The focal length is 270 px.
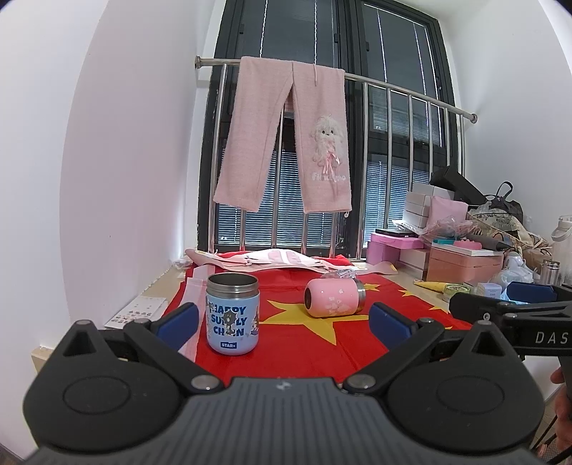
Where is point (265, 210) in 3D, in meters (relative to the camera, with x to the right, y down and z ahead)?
(-0.083, -0.124, 1.148)

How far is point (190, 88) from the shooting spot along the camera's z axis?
0.96m

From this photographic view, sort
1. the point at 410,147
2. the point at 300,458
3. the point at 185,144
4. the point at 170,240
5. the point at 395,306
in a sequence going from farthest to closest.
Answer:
the point at 410,147
the point at 185,144
the point at 170,240
the point at 395,306
the point at 300,458

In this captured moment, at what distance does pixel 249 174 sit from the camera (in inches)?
38.54

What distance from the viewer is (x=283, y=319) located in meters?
0.52

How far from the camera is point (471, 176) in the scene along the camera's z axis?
4.129 ft

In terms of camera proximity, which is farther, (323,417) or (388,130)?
(388,130)

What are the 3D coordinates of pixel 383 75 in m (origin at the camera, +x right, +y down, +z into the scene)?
(0.561, -0.930, 1.233)

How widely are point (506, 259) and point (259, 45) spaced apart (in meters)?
1.50

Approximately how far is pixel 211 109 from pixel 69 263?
100.6 cm

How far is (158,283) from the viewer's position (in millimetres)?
702

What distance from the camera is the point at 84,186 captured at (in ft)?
1.05

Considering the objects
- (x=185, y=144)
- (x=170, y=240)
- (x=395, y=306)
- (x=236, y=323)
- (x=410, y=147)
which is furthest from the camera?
(x=410, y=147)

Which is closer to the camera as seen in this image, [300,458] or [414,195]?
[300,458]

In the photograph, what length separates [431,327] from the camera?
0.284 ft

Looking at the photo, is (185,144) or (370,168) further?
(370,168)

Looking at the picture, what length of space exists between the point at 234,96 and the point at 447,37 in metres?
1.65

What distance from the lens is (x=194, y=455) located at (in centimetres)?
3.4

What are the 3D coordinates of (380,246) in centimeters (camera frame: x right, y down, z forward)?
(41.0, 3.3, 108.3)

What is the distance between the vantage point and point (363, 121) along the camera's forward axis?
1.13m

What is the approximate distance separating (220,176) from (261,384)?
1.04m

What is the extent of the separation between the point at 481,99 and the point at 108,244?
1.88 metres

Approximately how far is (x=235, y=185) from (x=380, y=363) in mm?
968
